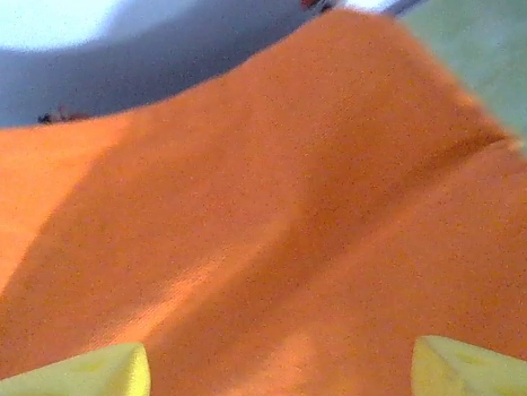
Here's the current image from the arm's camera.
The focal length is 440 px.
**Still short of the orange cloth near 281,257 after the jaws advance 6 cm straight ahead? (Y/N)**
Y

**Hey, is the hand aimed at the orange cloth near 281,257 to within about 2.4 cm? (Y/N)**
N

